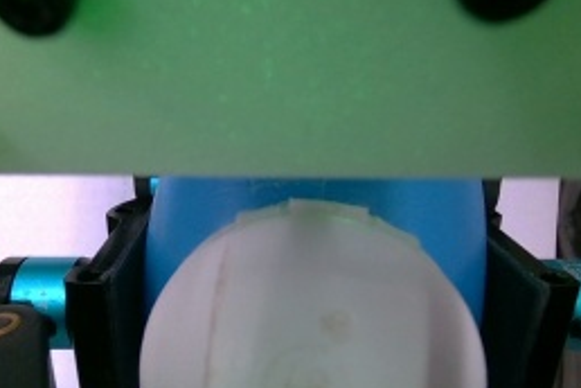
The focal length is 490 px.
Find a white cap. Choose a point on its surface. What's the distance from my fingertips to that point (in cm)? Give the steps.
Where the fingertips would meet: at (296, 253), depth ≈ 11.4 cm
White cap: at (307, 346), depth ≈ 5.7 cm
Ahead = object depth − fingertip depth = 5.7 − 11.4 = -5.7 cm
Right of the fingertips ≈ -0.3 cm
Down from the fingertips ≈ 0.7 cm
Total distance = √(ahead² + right² + down²) = √((-5.7)² + (-0.3)² + 0.7²) = 5.8 cm
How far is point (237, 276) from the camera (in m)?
0.062
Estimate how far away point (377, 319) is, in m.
0.059
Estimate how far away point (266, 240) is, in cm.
6.6
